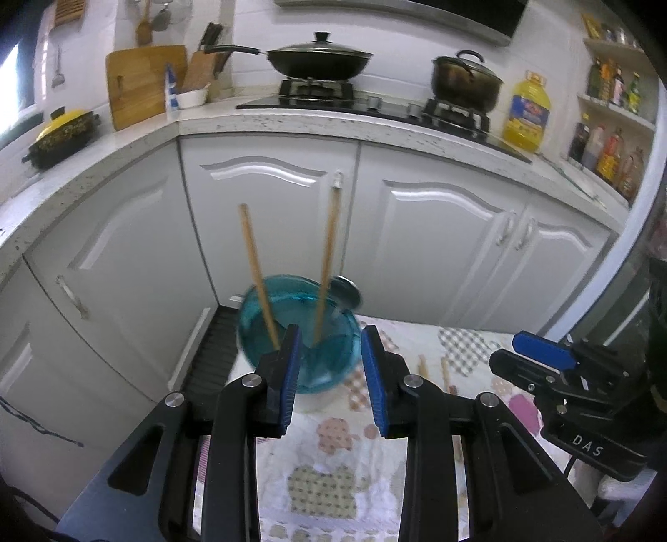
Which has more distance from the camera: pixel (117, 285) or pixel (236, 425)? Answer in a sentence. Pixel (117, 285) is deeper.
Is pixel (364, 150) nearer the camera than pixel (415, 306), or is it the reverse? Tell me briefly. pixel (364, 150)
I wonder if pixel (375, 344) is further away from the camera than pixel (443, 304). No.
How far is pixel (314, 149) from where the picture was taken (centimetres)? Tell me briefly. Approximately 50.3 centimetres.
